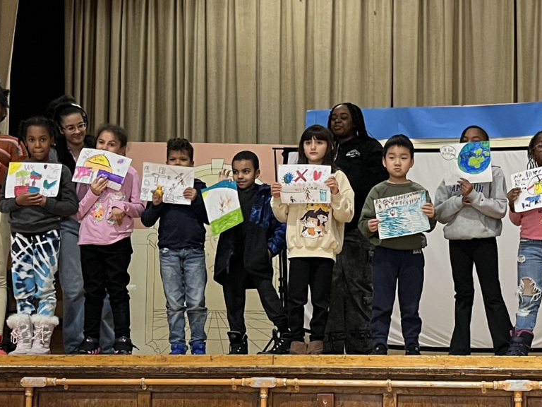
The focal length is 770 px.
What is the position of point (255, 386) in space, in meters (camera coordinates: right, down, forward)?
(-0.08, 0.95, 4.04)

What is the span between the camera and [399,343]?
6124 millimetres

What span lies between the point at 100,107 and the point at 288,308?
4.15 meters

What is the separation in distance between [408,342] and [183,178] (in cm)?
168

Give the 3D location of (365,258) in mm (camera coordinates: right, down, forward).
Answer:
(600, 350, 4878)

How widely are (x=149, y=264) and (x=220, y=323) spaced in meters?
0.77

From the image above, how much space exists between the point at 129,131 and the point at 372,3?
9.01ft

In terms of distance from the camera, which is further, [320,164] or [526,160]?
[526,160]

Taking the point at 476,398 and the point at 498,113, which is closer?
the point at 476,398

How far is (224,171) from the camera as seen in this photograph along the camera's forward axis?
484cm

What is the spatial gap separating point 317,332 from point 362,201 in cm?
90

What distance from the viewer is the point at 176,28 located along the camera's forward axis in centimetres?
791

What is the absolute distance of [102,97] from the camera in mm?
7989

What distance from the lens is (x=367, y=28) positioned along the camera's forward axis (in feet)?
24.2

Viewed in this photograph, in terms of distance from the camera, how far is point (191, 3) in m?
7.87

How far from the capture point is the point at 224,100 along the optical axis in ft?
25.2

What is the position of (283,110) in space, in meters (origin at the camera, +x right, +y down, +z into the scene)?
(0.12, -0.91, 7.56)

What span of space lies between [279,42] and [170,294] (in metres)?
3.63

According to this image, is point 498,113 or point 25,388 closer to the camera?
point 25,388

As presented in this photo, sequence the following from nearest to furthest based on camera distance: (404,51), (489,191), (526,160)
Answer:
(489,191) → (526,160) → (404,51)

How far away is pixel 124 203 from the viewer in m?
4.75

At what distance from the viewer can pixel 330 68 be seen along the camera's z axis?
293 inches

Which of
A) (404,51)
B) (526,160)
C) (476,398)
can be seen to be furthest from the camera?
(404,51)
